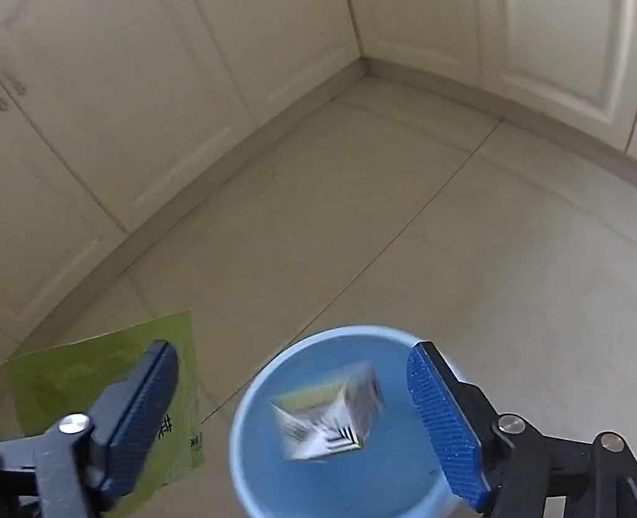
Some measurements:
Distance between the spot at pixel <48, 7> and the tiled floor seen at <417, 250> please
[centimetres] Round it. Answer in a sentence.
distance from the spot at pixel <48, 7> to the tiled floor seen at <417, 250> is roughly 90 cm

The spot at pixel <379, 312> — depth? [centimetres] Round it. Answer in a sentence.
The spot at pixel <379, 312> has a depth from the camera of 72 cm.

